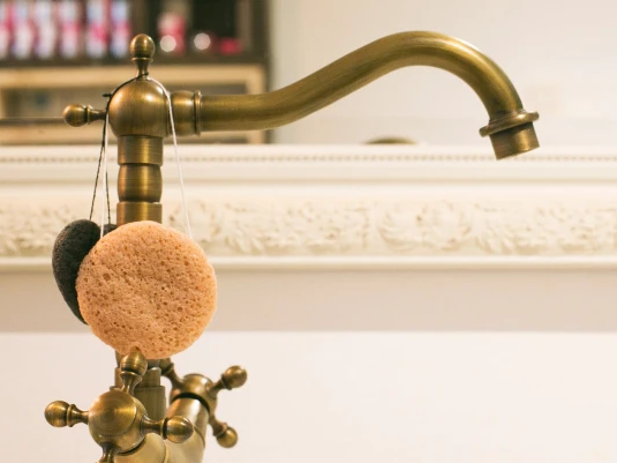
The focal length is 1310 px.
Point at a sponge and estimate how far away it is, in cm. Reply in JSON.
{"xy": [147, 290], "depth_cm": 68.5}
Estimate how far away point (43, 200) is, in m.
0.924
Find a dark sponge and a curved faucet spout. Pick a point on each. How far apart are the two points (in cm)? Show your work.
Dark sponge: pixel (74, 258), depth ≈ 69.4 cm
Curved faucet spout: pixel (371, 68), depth ≈ 75.3 cm
Offset across the image ≈ 19.0 cm
Depth offset = 75.3 − 69.4 = 5.9 cm
Straight-line distance = √(offset across the image² + depth offset²) = √(19.0² + 5.9²) = 19.9 cm
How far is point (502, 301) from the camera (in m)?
0.968
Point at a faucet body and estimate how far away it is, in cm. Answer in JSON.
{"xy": [138, 391], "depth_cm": 74.4}
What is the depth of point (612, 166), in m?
0.957
